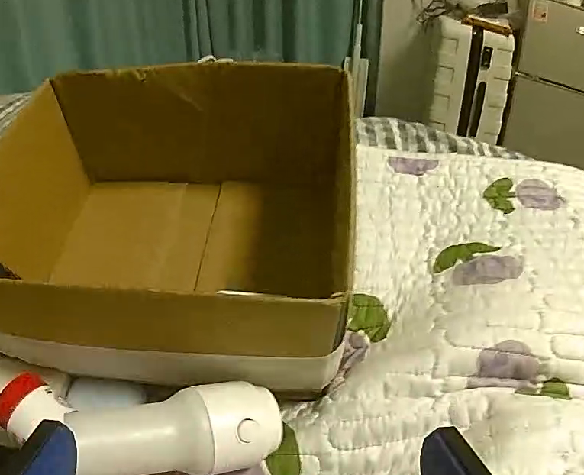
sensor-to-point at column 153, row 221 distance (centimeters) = 35.0
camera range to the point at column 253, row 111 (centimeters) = 32.4
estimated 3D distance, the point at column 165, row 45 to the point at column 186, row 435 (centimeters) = 210.5
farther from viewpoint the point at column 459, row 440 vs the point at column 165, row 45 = point at column 165, row 45
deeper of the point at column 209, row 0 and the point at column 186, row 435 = point at column 209, row 0
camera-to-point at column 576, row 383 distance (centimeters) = 22.9
